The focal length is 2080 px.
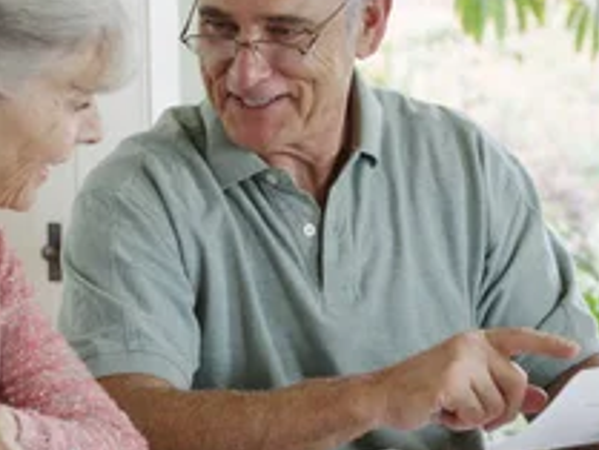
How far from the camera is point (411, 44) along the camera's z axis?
3.79 meters

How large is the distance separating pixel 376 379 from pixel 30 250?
5.65 feet

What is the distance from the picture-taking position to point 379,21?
8.31 feet

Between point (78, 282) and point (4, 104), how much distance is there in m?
0.53

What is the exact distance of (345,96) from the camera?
2507 millimetres

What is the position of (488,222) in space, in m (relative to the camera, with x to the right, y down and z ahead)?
(0.23, 0.00, 2.56)

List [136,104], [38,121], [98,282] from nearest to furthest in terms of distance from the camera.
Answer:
1. [38,121]
2. [98,282]
3. [136,104]

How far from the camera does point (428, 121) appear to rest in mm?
2604

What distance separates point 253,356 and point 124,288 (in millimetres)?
196

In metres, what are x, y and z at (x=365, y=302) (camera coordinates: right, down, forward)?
(0.08, 0.09, 2.46)

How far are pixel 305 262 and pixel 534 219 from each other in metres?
0.33

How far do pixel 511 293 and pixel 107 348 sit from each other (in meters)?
0.56

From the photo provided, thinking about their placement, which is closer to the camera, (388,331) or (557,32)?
(388,331)

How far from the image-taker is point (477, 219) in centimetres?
256

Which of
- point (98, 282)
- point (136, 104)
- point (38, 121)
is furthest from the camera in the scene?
point (136, 104)

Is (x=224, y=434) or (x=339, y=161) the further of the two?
(x=339, y=161)

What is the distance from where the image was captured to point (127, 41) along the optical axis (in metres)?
1.92

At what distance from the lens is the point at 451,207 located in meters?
2.55

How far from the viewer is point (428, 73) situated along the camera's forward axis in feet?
12.4

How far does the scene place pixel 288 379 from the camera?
2422 mm

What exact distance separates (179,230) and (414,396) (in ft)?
1.41

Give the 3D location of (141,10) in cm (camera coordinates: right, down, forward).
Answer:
(-28, -38, 364)

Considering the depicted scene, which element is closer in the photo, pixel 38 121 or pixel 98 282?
pixel 38 121
